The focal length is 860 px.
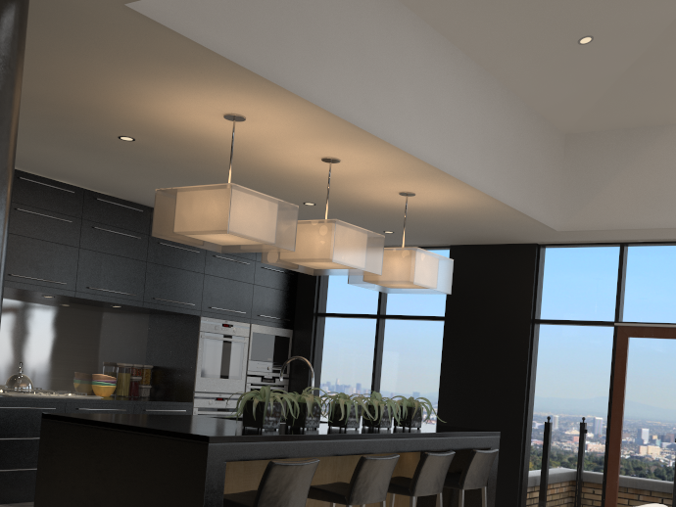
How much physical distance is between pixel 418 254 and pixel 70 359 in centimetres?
361

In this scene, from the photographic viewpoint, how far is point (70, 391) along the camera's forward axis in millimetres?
7744

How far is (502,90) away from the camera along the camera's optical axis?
6325mm

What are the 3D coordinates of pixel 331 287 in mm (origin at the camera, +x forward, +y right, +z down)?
(9235, -67, 362)

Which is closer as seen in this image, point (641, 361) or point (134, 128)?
point (134, 128)

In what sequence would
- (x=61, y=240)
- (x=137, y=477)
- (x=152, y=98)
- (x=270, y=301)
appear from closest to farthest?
1. (x=137, y=477)
2. (x=152, y=98)
3. (x=61, y=240)
4. (x=270, y=301)

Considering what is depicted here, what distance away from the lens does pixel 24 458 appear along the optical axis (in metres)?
6.54

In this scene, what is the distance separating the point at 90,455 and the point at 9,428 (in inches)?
102

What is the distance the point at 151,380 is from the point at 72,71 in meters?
4.61

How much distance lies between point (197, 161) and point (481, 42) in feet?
6.60

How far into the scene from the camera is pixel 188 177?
643cm

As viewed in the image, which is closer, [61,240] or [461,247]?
[61,240]

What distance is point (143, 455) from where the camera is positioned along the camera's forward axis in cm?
398

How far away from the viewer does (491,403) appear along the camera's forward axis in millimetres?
7857

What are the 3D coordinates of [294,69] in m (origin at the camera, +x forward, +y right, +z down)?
(4.35, -0.21, -0.89)

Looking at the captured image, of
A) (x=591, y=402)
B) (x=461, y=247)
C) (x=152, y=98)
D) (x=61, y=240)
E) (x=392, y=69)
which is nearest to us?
(x=152, y=98)

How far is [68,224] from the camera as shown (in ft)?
22.9

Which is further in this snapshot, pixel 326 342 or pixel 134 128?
pixel 326 342

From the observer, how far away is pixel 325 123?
480 centimetres

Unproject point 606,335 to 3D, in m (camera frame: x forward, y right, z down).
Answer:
(7.46, 2.35, 0.71)

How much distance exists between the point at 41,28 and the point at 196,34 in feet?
2.13

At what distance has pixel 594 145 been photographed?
7.20 metres

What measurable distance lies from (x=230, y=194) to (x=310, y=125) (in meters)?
0.73
